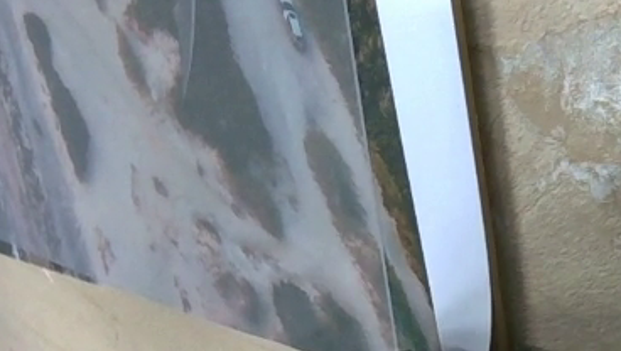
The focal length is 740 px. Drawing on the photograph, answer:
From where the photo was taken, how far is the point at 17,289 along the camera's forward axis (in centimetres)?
32.5

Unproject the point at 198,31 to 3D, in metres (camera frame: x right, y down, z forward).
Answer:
(-0.022, -0.030, 0.168)

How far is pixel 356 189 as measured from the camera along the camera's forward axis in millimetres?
150

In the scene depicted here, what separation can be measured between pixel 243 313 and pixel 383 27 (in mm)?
102

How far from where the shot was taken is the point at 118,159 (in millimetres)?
217

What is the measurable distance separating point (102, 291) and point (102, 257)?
2.1cm

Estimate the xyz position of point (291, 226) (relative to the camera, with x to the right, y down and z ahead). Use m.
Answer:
(-0.004, 0.012, 0.172)

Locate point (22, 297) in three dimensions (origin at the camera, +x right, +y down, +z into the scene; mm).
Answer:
(-114, 51, 327)

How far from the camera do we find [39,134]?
0.245 m

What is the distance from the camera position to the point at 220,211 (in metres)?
0.191

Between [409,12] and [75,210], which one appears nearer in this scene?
[409,12]

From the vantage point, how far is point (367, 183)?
5.80 inches

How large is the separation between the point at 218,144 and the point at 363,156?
1.82 inches

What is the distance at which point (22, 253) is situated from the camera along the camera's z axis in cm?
30.2

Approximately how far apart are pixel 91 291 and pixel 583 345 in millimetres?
192

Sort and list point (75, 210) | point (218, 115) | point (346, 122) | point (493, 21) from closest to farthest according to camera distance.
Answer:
point (493, 21) → point (346, 122) → point (218, 115) → point (75, 210)

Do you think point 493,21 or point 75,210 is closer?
point 493,21

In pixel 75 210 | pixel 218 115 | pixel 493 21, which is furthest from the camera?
pixel 75 210

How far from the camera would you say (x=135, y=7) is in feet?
0.593

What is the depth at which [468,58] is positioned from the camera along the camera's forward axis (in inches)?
4.87

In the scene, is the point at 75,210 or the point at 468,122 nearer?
the point at 468,122

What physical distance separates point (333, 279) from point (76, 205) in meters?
0.111

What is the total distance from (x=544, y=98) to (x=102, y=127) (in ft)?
0.441
